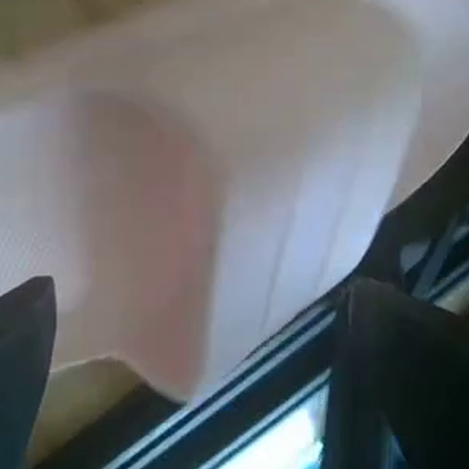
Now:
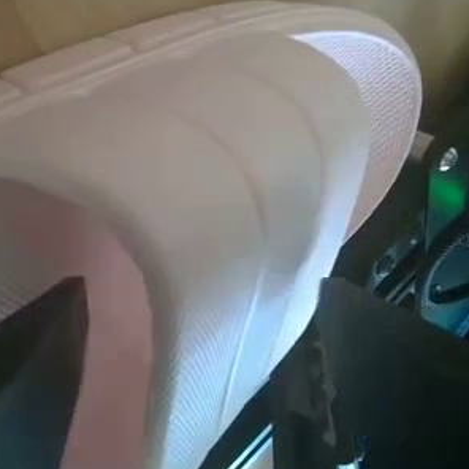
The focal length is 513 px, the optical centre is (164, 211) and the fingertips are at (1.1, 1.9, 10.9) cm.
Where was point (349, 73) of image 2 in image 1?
[422, 33]
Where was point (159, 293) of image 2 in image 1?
[219, 190]
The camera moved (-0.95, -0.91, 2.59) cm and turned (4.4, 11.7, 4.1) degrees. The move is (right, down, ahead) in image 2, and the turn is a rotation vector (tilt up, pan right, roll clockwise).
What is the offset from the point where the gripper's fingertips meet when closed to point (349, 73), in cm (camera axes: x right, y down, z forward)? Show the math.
Match in image 1: (422, 33)
Lens distortion: small
With the camera's turn undone = (422, 33) rotated by (-4.4, -11.7, -4.1) degrees = (287, 75)
Parallax in x = 287 − 349 = -62 px
Pixels from centre = 287 − 164 = 123 px
Depth = (focal length × move right − pixels from centre × move ahead) ÷ parallax = (513 × (-0.95) − 123 × 2.59) ÷ (-62) = (-487.35 − 318.57) ÷ (-62) = -805.92 ÷ (-62) = 13.0 cm
Right of the camera = (x − centre x) × depth ÷ focal length = (349 − 164) × 13.0 ÷ 513 = 4.7 cm
Down from the camera = (y − centre y) × depth ÷ focal length = (73 − 211) × 13.0 ÷ 513 = -3.5 cm
Offset = (right, down, depth) − fingertips = (4.7, -3.5, 13.0) − (1.1, 1.9, 10.9) = (3.6, -5.4, 2.1) cm
Between the fingers? no
